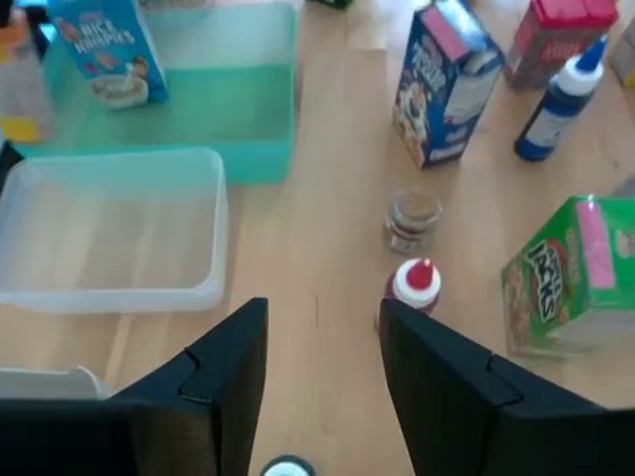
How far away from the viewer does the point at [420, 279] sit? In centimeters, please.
~26.2 cm
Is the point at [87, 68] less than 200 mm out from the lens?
Nope
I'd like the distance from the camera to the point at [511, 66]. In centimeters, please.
~46.2 cm
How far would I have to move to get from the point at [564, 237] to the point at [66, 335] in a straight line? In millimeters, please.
~381 mm
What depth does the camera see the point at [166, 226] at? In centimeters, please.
~39.4 cm
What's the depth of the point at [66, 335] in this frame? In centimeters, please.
~34.6 cm
